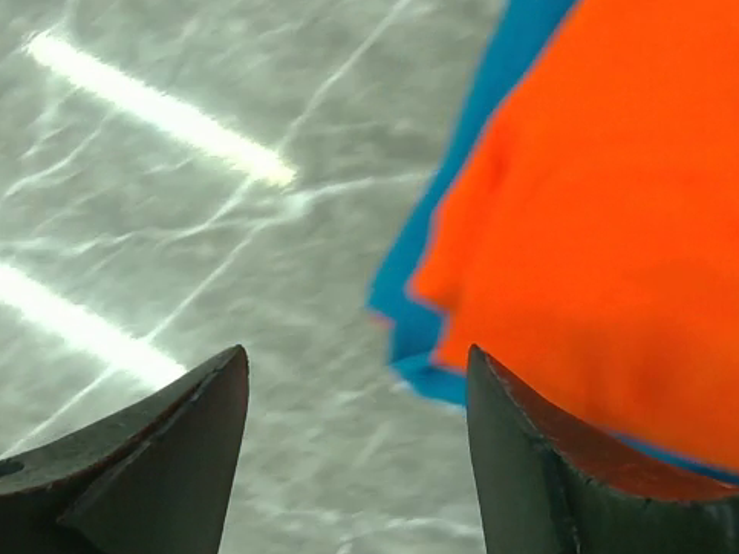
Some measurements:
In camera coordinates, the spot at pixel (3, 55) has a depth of 13 inches.
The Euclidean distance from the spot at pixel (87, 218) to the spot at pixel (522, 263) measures 9 inches.
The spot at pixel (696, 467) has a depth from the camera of 9 inches.
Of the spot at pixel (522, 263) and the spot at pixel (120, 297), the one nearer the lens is the spot at pixel (522, 263).
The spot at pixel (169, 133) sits 12 inches from the camera.
